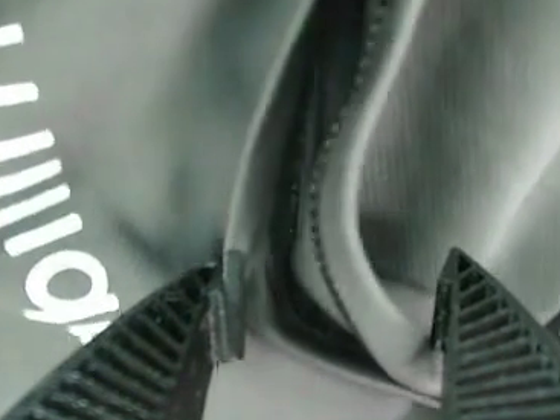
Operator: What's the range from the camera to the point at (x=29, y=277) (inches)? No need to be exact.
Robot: 6 in.
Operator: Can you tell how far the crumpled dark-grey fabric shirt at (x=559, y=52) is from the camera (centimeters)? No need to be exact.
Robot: 14 cm.
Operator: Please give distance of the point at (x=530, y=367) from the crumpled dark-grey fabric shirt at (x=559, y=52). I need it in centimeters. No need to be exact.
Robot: 7 cm.
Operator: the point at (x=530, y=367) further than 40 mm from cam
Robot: Yes.
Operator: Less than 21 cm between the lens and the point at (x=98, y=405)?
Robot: Yes.
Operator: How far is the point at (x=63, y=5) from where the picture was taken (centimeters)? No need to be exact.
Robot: 15 cm.
